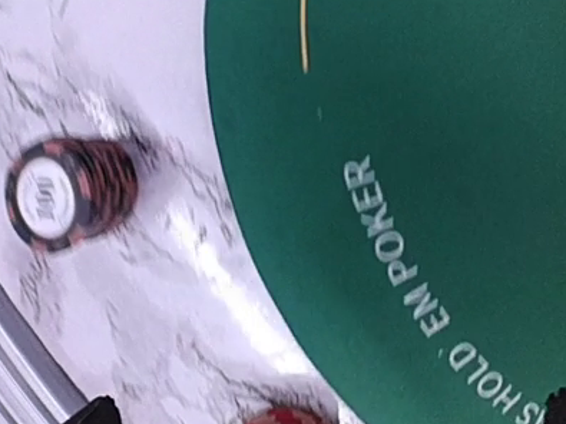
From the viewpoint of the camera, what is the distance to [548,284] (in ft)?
0.552

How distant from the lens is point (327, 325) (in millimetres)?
185

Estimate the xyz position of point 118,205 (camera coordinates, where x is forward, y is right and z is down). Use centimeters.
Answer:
(17.6, -6.1, -0.2)

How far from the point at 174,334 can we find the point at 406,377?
0.095 meters

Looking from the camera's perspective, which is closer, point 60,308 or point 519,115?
point 519,115

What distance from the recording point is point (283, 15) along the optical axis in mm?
172

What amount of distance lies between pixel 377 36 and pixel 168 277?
4.84 inches

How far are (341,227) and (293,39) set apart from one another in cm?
7.1

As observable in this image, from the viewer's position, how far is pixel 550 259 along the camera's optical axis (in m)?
0.167

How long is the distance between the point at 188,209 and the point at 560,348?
0.158m

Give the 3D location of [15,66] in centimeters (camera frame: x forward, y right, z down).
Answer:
(19.6, -12.3, -6.3)

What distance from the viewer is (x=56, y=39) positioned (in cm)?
19.1

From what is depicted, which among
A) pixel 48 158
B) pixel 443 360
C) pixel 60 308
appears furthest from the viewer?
pixel 60 308

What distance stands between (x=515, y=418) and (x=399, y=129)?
5.05 inches

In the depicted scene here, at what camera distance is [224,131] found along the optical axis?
0.181 metres

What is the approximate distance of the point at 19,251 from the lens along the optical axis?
207 millimetres

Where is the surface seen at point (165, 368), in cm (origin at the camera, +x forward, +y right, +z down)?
(20.2, -5.1, 6.7)

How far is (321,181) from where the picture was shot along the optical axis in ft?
0.583

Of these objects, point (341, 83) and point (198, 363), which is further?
point (198, 363)

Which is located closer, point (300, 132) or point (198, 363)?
point (300, 132)

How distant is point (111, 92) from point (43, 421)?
6.69 inches

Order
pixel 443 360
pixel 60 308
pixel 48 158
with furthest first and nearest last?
pixel 60 308, pixel 443 360, pixel 48 158

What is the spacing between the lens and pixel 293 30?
0.565 feet
